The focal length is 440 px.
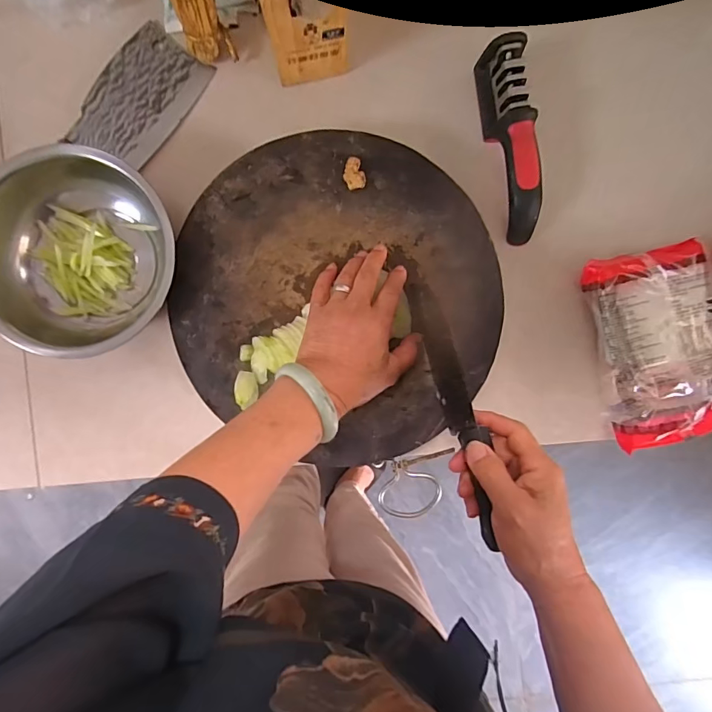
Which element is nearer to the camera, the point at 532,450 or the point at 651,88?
the point at 532,450

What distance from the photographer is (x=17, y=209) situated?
0.44 meters

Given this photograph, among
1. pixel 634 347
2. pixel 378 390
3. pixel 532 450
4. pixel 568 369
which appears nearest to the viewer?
pixel 532 450

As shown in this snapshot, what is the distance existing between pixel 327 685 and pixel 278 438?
0.16 m

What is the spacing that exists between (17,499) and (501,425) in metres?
1.32

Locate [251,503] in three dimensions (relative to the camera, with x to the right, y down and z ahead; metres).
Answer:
(-0.076, 0.107, 0.321)

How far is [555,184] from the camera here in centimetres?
48.9

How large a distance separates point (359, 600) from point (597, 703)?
0.21m

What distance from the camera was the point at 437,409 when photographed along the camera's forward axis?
45.4 cm

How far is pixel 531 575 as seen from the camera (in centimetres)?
31.7

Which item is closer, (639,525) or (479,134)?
(479,134)

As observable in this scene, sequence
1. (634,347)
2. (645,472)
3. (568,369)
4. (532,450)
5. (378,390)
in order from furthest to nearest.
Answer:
(645,472), (568,369), (634,347), (378,390), (532,450)

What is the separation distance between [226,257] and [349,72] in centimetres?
25.2

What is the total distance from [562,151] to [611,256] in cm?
13.0

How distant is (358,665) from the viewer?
0.25 m

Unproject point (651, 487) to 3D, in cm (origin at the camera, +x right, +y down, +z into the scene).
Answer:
(77.2, 34.2, 115.1)

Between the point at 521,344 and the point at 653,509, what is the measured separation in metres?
0.98

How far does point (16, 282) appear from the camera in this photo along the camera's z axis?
451mm

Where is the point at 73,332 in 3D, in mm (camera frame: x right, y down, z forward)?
(-309, -26, 482)

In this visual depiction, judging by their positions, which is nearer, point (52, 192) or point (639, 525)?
point (52, 192)

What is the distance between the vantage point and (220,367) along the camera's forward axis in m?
0.45

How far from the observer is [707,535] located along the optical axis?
3.894 ft

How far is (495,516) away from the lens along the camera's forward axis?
13.13 inches
